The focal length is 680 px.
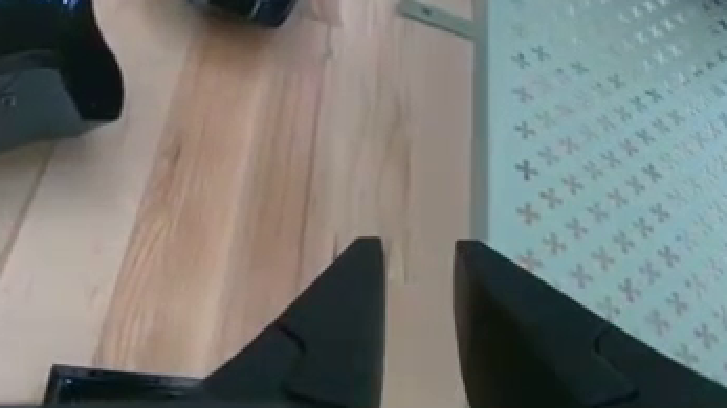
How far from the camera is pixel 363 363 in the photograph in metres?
0.070

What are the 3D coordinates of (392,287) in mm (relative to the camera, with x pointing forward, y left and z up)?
(333, -14, -40)

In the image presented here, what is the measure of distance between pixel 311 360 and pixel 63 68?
0.284m

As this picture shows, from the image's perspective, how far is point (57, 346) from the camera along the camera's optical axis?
267mm

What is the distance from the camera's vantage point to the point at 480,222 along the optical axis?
20.0 cm

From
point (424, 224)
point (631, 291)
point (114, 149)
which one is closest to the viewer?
point (631, 291)

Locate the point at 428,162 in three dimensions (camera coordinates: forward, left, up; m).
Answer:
(0.382, -0.036, 0.024)

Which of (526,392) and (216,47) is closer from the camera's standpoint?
(526,392)

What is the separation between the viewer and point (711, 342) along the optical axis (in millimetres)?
198

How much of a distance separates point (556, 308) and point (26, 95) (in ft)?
0.915

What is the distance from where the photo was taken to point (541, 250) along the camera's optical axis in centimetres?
19.6

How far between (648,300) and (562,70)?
0.088 m

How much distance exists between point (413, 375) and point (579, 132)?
0.141 m

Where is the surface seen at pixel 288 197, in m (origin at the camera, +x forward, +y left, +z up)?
(0.338, 0.037, 0.004)

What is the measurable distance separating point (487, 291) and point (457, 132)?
1.055ft

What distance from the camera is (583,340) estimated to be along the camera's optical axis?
7.3 cm

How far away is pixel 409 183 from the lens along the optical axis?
14.55 inches

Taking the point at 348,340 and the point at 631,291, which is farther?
the point at 631,291

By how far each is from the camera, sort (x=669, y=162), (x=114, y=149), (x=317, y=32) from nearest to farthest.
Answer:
(x=669, y=162), (x=114, y=149), (x=317, y=32)

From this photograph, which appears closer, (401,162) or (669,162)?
(669,162)

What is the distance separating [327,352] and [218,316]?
9.29 inches

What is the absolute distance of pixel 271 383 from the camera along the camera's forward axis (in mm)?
63

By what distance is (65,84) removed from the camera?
30.2 cm
